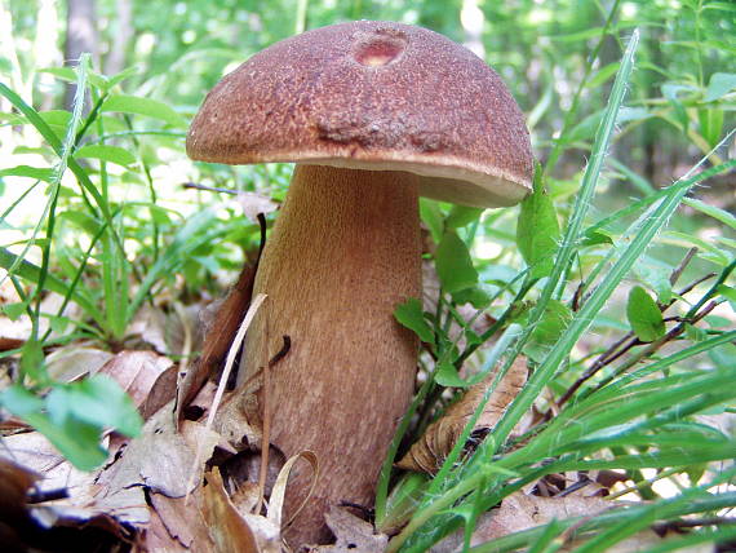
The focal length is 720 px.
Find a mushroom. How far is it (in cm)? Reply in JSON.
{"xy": [354, 226], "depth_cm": 21.7}
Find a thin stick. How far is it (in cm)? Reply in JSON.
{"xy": [224, 381], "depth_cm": 18.2}
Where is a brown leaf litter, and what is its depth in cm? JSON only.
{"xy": [460, 417], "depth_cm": 20.6}
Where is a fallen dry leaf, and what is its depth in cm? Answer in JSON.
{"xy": [217, 339], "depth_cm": 22.4}
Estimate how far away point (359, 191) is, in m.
0.217
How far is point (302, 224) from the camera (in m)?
0.222
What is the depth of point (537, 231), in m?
0.198
